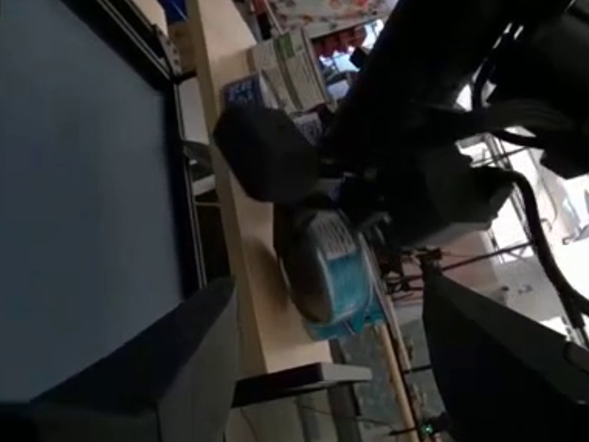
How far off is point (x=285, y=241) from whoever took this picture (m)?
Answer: About 0.352 m from the camera.
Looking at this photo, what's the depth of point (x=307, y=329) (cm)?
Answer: The depth is 41.8 cm.
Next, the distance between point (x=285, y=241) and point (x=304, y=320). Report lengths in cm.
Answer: Just about 8.6 cm.
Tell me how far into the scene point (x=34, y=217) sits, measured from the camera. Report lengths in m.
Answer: That's 0.363 m.
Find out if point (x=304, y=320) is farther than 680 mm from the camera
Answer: No
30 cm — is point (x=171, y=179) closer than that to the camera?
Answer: No
